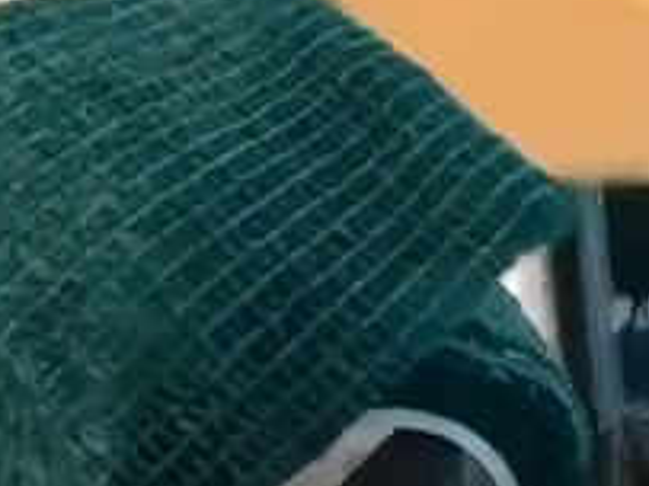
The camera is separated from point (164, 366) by 9.6cm.
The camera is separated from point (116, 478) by 9.6cm.
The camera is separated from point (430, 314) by 9.4cm.
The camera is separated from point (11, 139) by 9.7cm.
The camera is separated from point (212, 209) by 9.7cm.
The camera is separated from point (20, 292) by 9.5cm.
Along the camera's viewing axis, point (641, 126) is 28.3cm out.
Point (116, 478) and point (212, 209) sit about 2.6cm from each other.
